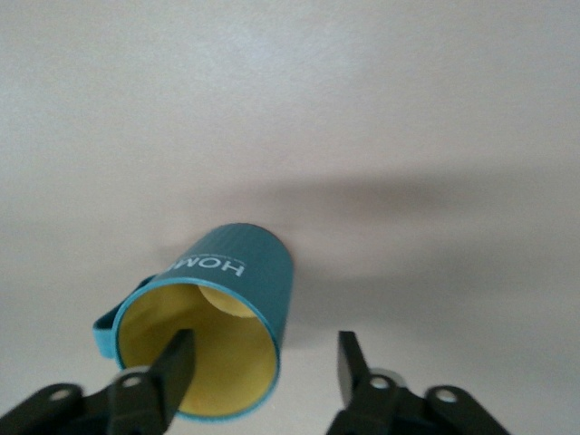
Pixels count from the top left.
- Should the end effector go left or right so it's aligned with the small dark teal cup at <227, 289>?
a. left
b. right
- a. left
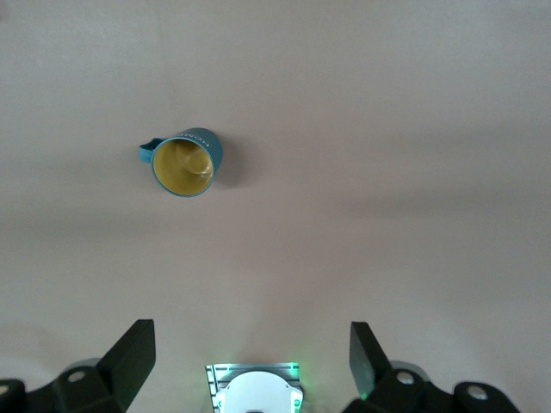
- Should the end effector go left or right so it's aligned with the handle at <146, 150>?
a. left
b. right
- a. left
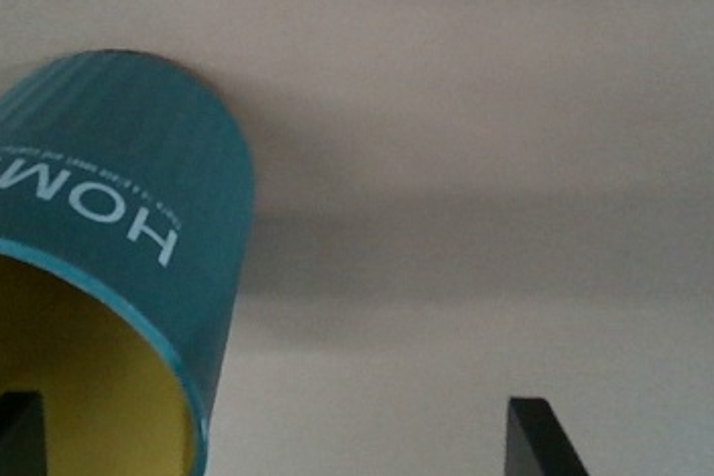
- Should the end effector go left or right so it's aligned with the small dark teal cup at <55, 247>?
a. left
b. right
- a. left
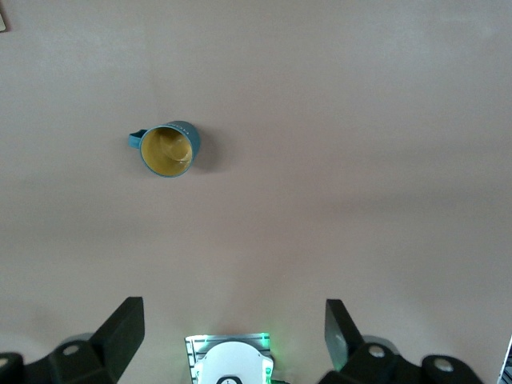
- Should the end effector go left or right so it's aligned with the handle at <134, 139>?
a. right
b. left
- b. left
